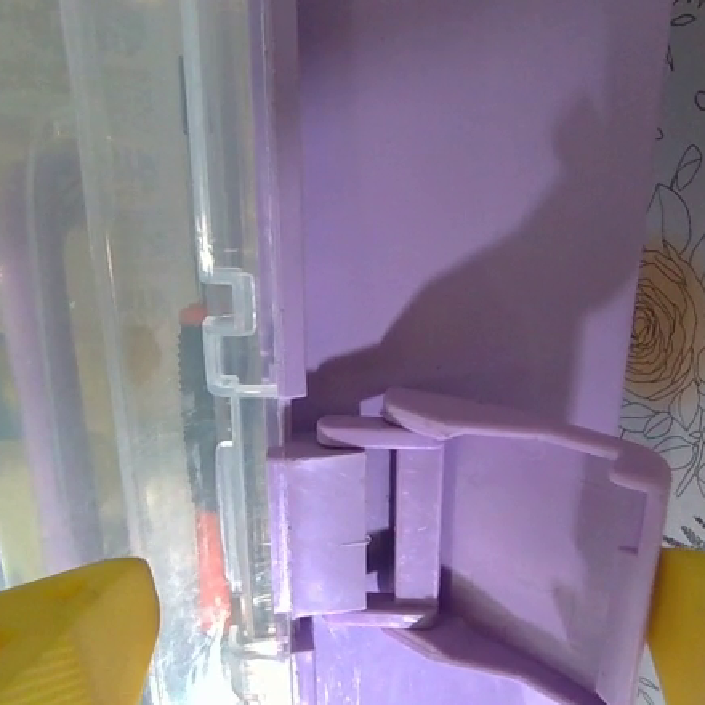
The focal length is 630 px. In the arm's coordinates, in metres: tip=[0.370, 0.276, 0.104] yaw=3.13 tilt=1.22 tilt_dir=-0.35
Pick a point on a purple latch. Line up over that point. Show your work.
Purple latch: pixel (499, 611)
Going straight down, the gripper lands at: (522, 557)
Offset right in the picture ≈ -0.005 m
Offset up in the picture ≈ -0.011 m
Picture right, in the arm's axes = (cos(yaw), sin(yaw)) = (cos(3.13), sin(3.13)) = (-1.000, 0.012)
Picture up, in the arm's axes = (-sin(yaw), cos(yaw)) = (-0.012, -1.000)
Move = offset right × picture right + offset up × picture up = -0.005 × (-1.000, 0.012) + (-0.011) × (-0.012, -1.000) = (0.005, 0.011) m
New position = tip + move = (0.370, 0.276) + (0.005, 0.011) = (0.375, 0.287) m
Distance to move = √(0.005² + 0.011²) = 0.012 m
Already lined up (within 0.02 m)? 0.012 < 0.02, so yes
